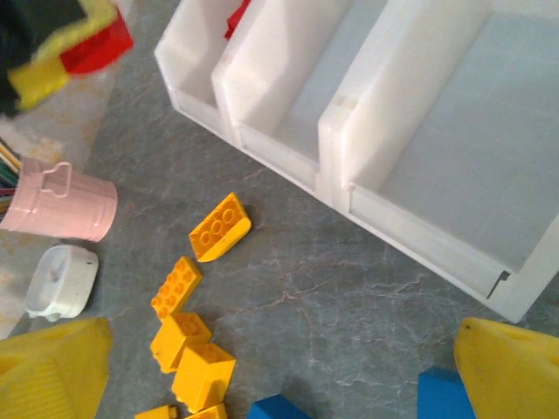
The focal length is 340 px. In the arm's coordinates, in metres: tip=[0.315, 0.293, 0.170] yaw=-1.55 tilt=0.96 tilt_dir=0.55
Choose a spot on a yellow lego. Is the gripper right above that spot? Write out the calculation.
Yellow lego: pixel (225, 226)
Where the gripper would land: (429, 328)
Error right in the image ~ -0.156 m
Error up in the image ~ 0.086 m
Image right, in the arm's axes = (cos(yaw), sin(yaw)) = (cos(-1.55), sin(-1.55)) = (0.021, -1.000)
Image up, in the arm's axes = (-sin(yaw), cos(yaw)) = (1.000, 0.021)
Move = error right * image right + error up * image up = -0.156 * (0.021, -1.000) + 0.086 * (1.000, 0.021) = (0.083, 0.158) m
Target = tip + move = (0.315, 0.293) + (0.083, 0.158) = (0.398, 0.451) m
Distance to move = sqrt(0.083**2 + 0.158**2) = 0.178 m
Lined up (within 0.02 m)? 0.178 >= 0.02, so no
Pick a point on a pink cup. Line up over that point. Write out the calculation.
Pink cup: pixel (61, 202)
Where the gripper would land: (429, 328)
Error right in the image ~ -0.381 m
Error up in the image ~ 0.141 m
Image right, in the arm's axes = (cos(yaw), sin(yaw)) = (cos(-1.55), sin(-1.55)) = (0.021, -1.000)
Image up, in the arm's axes = (-sin(yaw), cos(yaw)) = (1.000, 0.021)
Move = error right * image right + error up * image up = -0.381 * (0.021, -1.000) + 0.141 * (1.000, 0.021) = (0.133, 0.384) m
Target = tip + move = (0.315, 0.293) + (0.133, 0.384) = (0.448, 0.677) m
Distance to move = sqrt(0.133**2 + 0.384**2) = 0.406 m
Lined up before the move (within 0.02 m)? 0.406 >= 0.02, so no
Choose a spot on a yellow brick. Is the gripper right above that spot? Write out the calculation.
Yellow brick: pixel (183, 329)
Where the gripper would land: (429, 328)
Error right in the image ~ -0.195 m
Error up in the image ~ -0.001 m
Image right, in the arm's axes = (cos(yaw), sin(yaw)) = (cos(-1.55), sin(-1.55)) = (0.021, -1.000)
Image up, in the arm's axes = (-sin(yaw), cos(yaw)) = (1.000, 0.021)
Move = error right * image right + error up * image up = -0.195 * (0.021, -1.000) + (-0.001) * (1.000, 0.021) = (-0.005, 0.195) m
Target = tip + move = (0.315, 0.293) + (-0.005, 0.195) = (0.310, 0.488) m
Distance to move = sqrt((-0.005)**2 + 0.195**2) = 0.195 m
Lined up (within 0.02 m)? 0.195 >= 0.02, so no
